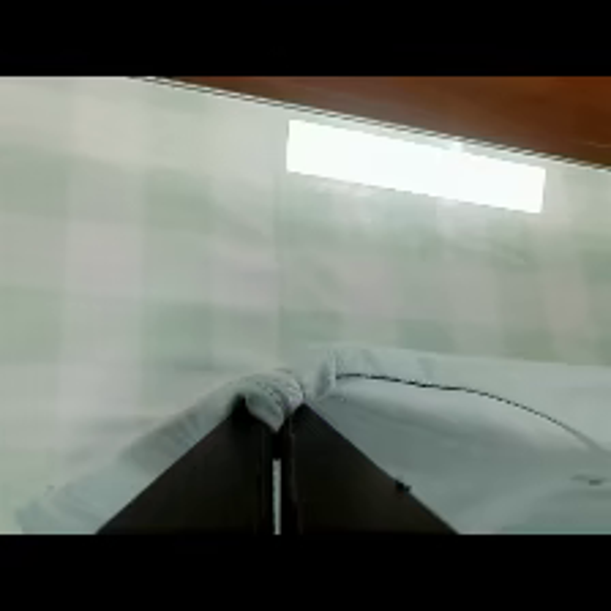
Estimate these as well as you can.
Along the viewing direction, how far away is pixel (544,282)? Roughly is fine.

44 cm

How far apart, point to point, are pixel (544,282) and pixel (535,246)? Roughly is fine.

3 cm

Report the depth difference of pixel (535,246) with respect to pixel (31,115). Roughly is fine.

10 cm

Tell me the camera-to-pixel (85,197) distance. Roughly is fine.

35 cm

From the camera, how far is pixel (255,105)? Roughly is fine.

41 cm

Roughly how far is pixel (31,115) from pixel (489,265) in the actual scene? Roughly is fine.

29 cm

